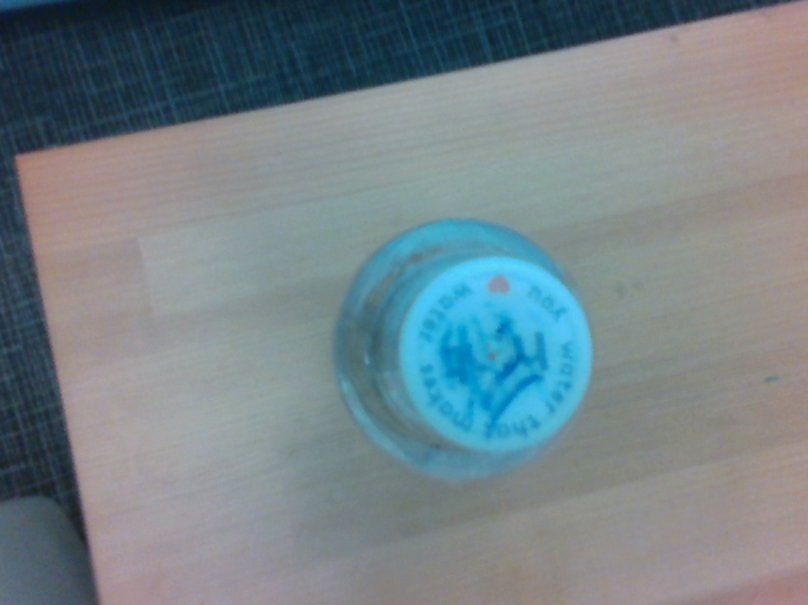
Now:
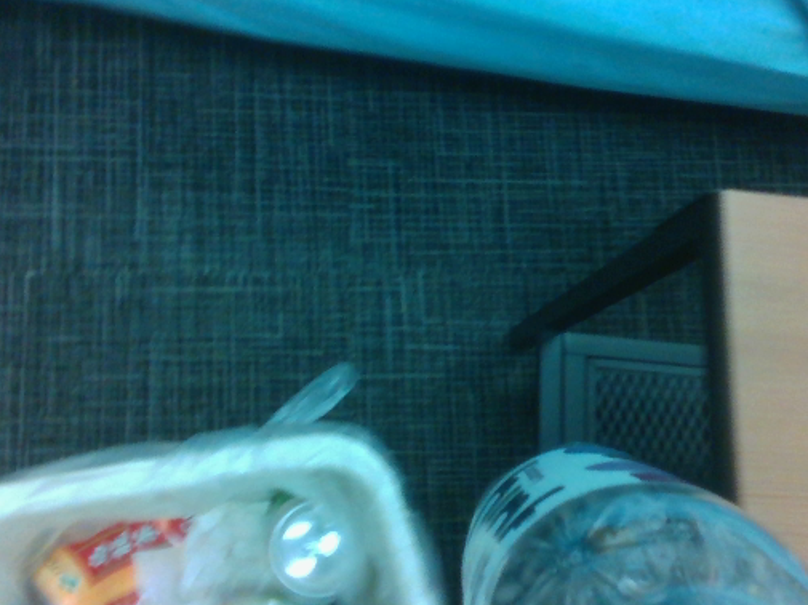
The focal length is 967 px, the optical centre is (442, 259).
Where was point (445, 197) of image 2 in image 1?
hidden
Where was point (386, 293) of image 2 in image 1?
hidden
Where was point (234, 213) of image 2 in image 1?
out of view
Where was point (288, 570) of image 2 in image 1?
out of view
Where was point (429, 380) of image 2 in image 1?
hidden
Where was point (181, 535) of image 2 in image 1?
out of view
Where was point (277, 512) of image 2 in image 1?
out of view
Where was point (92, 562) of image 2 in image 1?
out of view
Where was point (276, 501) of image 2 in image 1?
out of view
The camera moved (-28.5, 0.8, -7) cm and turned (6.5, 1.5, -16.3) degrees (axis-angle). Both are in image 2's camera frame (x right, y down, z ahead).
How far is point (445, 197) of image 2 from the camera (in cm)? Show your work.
Same point in image 1: hidden, so can't triangulate
Depth: about 89.1 cm
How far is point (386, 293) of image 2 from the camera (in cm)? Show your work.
Same point in image 1: hidden, so can't triangulate
Depth: about 86.5 cm
